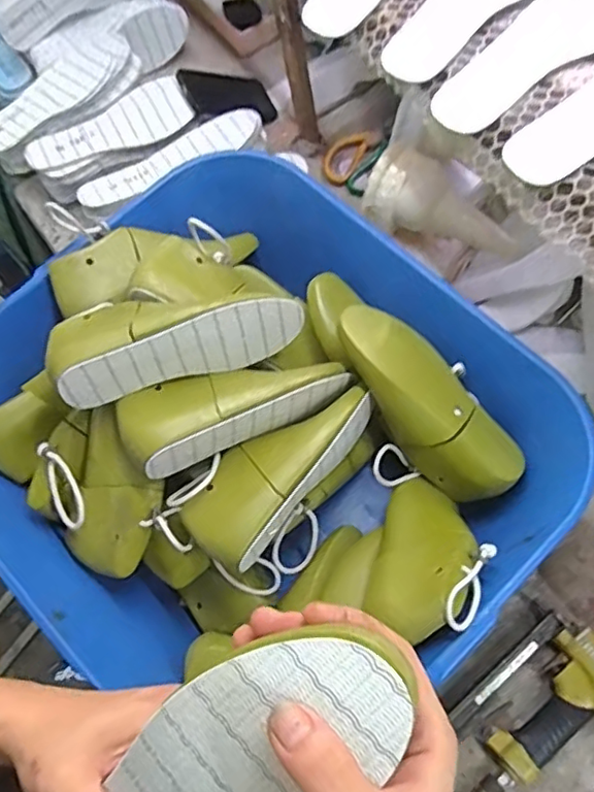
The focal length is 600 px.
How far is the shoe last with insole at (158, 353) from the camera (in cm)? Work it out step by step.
Endpoints: (46, 370), (301, 303)
True span ≈ 26.2 cm
Apparent span = sqrt((301 - 46)^2 + (370 - 303)^2) = 264 px
Distance = focal length * true span / apparent span = 600 * 26.2 / 264 = 59.5 cm
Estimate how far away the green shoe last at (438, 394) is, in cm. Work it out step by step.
Endpoints: (344, 310), (499, 496)
True span ≈ 25.8 cm
Apparent span = sqrt((499 - 344)^2 + (496 - 310)^2) = 242 px
Distance = focal length * true span / apparent span = 600 * 25.8 / 242 = 64.0 cm
